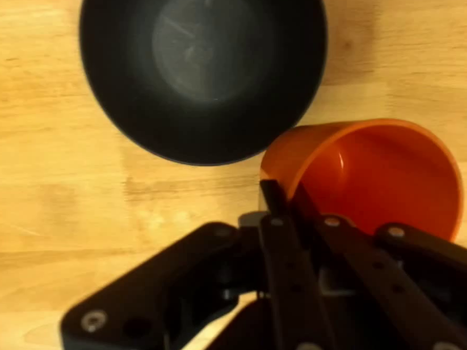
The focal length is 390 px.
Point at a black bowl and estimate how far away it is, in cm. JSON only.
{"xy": [204, 44], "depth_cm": 32.7}
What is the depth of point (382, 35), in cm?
32.1
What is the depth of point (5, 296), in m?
0.43
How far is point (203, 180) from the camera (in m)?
0.37
